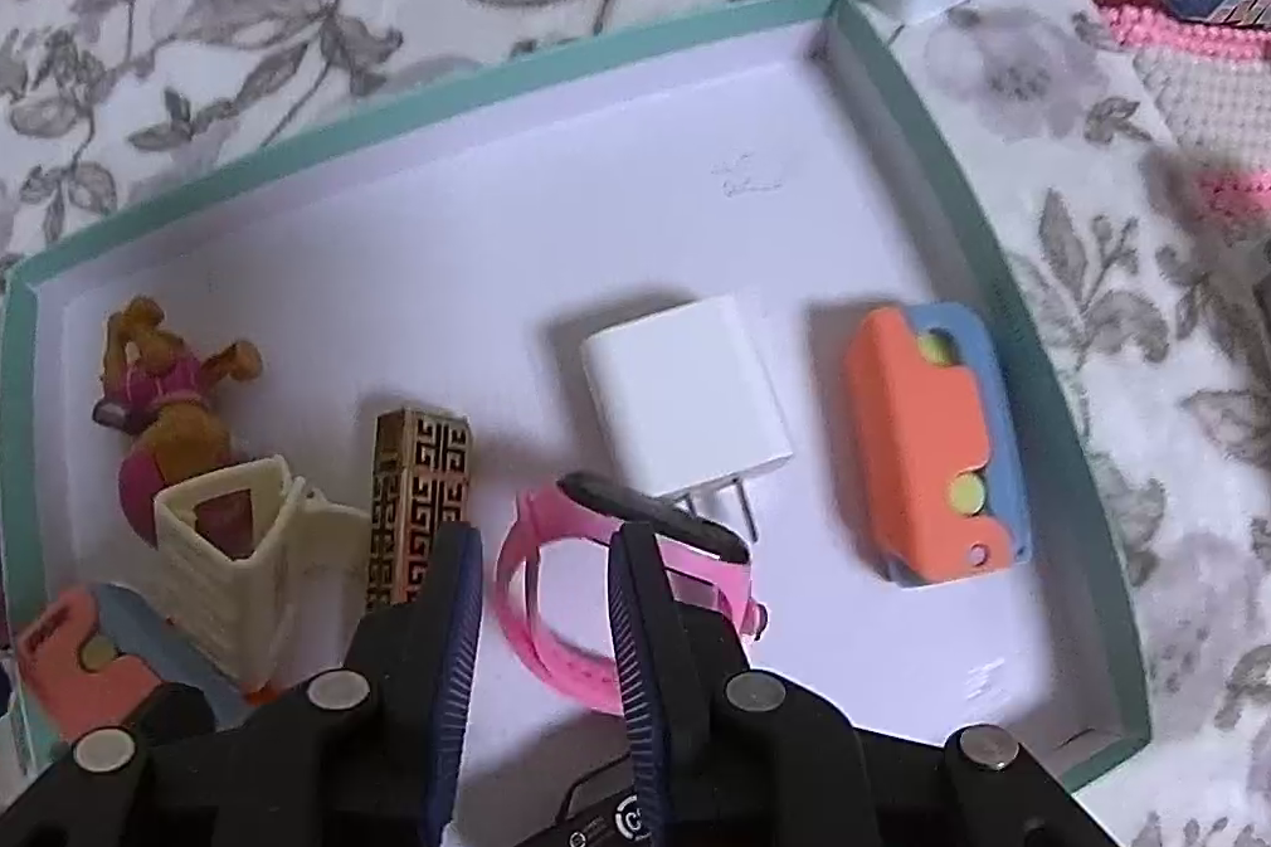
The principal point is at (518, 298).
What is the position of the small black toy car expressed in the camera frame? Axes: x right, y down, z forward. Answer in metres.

(0.011, 0.107, 0.148)

